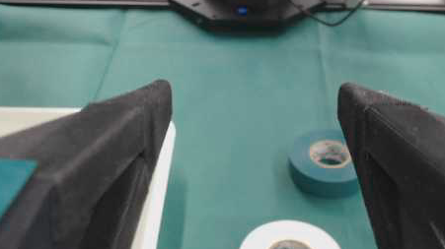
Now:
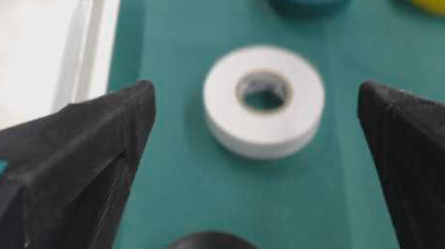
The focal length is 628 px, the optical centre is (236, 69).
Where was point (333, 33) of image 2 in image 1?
[351, 211]
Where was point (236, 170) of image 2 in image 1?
out of view
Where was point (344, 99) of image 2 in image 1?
out of view
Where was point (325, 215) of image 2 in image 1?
out of view
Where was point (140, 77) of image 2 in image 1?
[182, 247]
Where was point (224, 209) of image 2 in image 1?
out of view
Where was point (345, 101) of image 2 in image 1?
out of view
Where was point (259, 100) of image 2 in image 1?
out of view
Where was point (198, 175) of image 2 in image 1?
out of view
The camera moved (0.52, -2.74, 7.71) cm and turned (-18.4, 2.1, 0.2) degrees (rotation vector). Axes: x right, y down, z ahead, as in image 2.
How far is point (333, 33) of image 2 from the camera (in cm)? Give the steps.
Same point in image 1: (351, 211)
Lens distortion: small
Without the rotation = (351, 211) rotated by (18.4, -2.1, -0.2) degrees = (325, 6)
Disparity in y = 6 - 33 = -27 px
Pixels from centre = 6 - 69 = -63 px
Depth = (focal length · move down - pixels from centre · move ahead) / disparity = (628 · (-2.74) - (-63) · 7.71) / (-27) = (-1720.72 - (-485.73)) / (-27) = -1234.99 / (-27) = 45.7 cm
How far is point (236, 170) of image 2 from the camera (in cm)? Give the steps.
Same point in image 1: out of view, so can't triangulate
Estimated depth ≈ 38.1 cm
